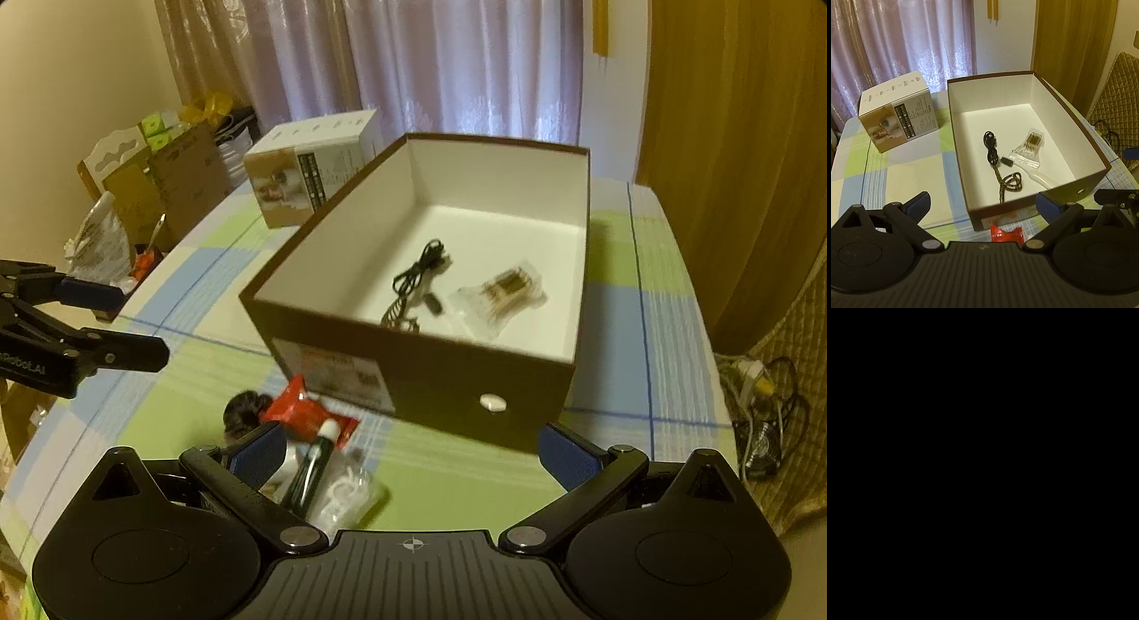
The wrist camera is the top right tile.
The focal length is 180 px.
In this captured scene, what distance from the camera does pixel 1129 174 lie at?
357mm

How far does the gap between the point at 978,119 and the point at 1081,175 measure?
30.5cm

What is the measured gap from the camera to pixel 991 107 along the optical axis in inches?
20.35

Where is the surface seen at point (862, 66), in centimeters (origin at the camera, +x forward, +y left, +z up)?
(96.9, 92.3, 65.1)

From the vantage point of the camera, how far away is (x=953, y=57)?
1.263 metres

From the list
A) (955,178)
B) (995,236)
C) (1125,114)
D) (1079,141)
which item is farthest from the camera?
(1125,114)

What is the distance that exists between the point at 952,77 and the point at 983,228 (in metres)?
1.391

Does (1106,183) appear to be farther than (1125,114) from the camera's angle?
No

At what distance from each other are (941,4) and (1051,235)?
1411 millimetres

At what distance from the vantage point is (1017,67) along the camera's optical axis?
74.8cm

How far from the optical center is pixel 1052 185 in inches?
13.63

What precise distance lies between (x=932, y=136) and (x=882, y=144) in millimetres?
137

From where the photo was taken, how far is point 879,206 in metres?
0.329

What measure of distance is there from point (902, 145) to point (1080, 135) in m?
0.426

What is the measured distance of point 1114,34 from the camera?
1.846 ft

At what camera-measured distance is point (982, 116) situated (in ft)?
1.634

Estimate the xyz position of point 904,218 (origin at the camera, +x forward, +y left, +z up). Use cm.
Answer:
(7.9, 4.0, -3.3)

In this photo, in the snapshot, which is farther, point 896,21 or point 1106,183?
point 896,21

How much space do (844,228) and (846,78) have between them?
1491mm

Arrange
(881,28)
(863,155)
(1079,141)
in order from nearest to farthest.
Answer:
(1079,141) < (863,155) < (881,28)

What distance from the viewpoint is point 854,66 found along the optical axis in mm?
928

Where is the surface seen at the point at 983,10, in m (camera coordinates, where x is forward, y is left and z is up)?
(0.820, 0.009, 0.877)
